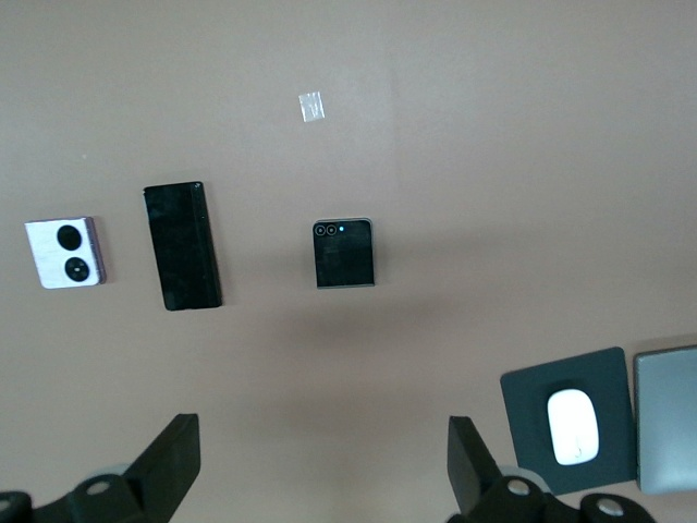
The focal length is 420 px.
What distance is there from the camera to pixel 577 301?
52.7cm

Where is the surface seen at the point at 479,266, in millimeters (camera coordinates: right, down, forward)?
(158, 0, 521)

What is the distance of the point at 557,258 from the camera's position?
51.6 cm

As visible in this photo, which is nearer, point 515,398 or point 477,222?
point 477,222

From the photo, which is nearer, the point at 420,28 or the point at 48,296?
the point at 420,28

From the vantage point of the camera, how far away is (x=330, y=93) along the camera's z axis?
18.87 inches

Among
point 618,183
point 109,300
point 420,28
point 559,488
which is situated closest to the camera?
point 420,28

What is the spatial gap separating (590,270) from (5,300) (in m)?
0.751

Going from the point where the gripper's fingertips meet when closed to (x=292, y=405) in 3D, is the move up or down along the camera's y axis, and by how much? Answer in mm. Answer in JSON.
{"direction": "down", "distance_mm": 127}

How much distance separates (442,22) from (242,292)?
39.2 centimetres

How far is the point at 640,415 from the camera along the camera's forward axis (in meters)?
0.554

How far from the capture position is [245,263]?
0.529 metres

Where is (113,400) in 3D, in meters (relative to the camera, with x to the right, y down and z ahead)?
(-0.328, 0.185, 0.577)

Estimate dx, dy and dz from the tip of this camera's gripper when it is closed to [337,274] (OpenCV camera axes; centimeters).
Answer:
(-0.8, -5.3, 36.1)

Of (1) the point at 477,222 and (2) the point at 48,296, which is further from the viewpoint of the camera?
(2) the point at 48,296

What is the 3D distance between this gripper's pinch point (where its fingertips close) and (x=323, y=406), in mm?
426

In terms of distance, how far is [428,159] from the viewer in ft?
1.620

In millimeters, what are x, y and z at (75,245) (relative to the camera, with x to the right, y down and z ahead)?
(-340, -25, 515)

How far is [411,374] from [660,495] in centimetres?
39.8

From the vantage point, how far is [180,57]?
18.67 inches

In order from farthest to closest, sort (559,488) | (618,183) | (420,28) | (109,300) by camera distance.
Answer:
1. (559,488)
2. (109,300)
3. (618,183)
4. (420,28)

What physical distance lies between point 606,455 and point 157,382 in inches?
24.49

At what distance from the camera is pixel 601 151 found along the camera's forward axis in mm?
486

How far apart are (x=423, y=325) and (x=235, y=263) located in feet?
0.820

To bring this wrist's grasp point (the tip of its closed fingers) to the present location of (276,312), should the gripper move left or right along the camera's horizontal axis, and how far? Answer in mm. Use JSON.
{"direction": "left", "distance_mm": 87}

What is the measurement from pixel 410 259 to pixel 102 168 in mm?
390

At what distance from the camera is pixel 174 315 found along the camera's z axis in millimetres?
548
